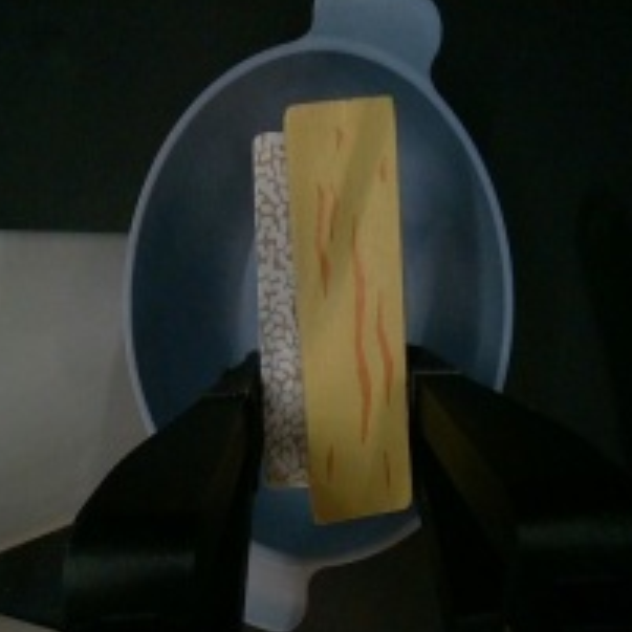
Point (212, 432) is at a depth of 3.8 in.
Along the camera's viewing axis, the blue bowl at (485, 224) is 5.9 in out.
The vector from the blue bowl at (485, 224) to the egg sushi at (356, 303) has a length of 2.3 in.
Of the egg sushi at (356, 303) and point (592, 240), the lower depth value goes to the egg sushi at (356, 303).
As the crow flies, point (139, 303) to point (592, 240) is 6.5 in.
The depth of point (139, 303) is 5.9 in.
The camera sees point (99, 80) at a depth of 8.2 in.
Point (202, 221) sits 6.9 in from the camera.
